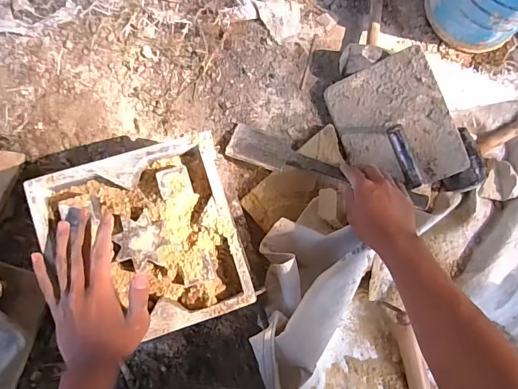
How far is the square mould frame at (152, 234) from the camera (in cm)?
49.9
